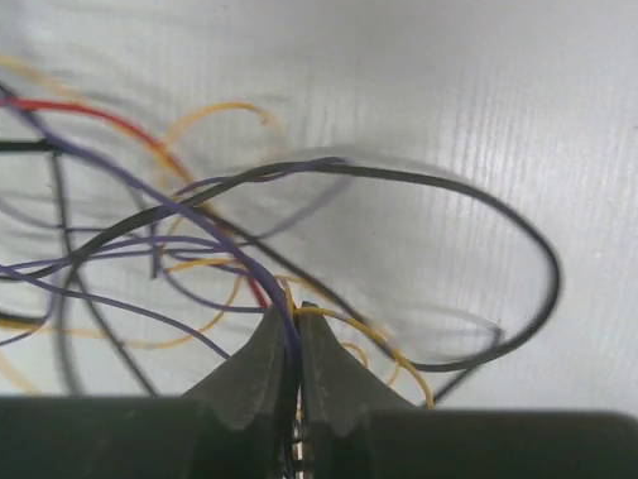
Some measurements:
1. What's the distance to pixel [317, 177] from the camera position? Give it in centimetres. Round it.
19
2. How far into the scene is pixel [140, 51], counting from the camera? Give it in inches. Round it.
7
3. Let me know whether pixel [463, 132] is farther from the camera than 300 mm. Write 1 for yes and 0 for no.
0
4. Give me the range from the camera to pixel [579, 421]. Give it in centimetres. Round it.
3
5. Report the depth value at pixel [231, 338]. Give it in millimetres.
211
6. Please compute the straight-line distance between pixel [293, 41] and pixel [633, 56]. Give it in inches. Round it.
4
